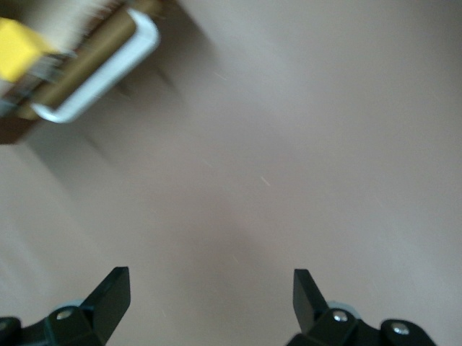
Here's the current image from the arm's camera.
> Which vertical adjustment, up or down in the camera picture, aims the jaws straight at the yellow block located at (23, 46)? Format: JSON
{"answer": "up"}
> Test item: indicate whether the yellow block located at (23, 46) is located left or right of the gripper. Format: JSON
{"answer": "left"}
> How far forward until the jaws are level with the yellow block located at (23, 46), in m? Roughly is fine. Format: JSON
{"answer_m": 0.16}
